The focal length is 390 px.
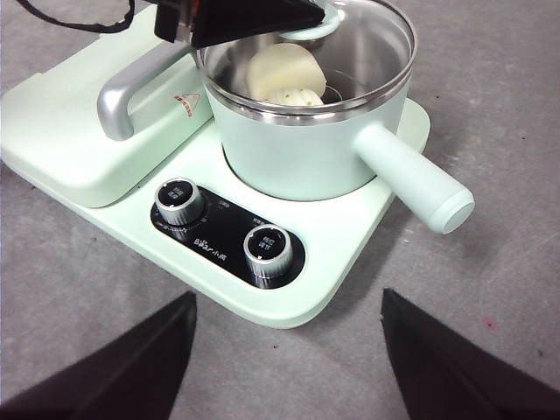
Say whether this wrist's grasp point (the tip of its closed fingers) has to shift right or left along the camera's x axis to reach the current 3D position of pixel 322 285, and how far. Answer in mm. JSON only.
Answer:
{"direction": "right", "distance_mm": 23}

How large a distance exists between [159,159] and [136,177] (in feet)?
0.09

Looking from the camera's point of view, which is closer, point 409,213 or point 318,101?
point 318,101

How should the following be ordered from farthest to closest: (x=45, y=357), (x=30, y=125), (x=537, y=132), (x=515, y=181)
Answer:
(x=537, y=132)
(x=515, y=181)
(x=30, y=125)
(x=45, y=357)

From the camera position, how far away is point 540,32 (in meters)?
0.53

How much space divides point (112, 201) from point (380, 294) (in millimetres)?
230

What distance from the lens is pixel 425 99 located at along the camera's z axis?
465 millimetres

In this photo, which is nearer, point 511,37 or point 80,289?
point 80,289

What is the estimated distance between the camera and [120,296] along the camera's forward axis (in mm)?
335

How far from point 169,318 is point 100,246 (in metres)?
0.30

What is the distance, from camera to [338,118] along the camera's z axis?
0.25 meters

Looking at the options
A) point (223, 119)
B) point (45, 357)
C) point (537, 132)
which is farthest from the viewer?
point (537, 132)

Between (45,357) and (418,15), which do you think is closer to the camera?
(45,357)

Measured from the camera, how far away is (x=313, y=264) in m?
0.28

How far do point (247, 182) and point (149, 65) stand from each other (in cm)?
12.2

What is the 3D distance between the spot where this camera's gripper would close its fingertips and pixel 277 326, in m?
0.15

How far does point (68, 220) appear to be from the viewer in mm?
386

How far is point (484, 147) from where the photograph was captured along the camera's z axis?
1.356 ft

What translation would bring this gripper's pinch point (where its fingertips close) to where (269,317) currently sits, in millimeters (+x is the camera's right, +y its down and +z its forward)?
(-12, 41, 135)

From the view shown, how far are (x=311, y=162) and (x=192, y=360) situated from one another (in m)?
0.17

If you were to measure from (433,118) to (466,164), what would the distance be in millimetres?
73

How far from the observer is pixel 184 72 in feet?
1.17

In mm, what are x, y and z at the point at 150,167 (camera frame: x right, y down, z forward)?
(-116, -35, 336)

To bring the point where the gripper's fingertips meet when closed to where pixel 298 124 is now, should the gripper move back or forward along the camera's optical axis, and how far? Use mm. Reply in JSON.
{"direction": "forward", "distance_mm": 128}

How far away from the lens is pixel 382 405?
0.899ft

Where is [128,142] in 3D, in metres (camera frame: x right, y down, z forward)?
(-0.128, -0.054, 0.319)

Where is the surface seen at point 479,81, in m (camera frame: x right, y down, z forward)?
(0.231, -0.153, 0.477)
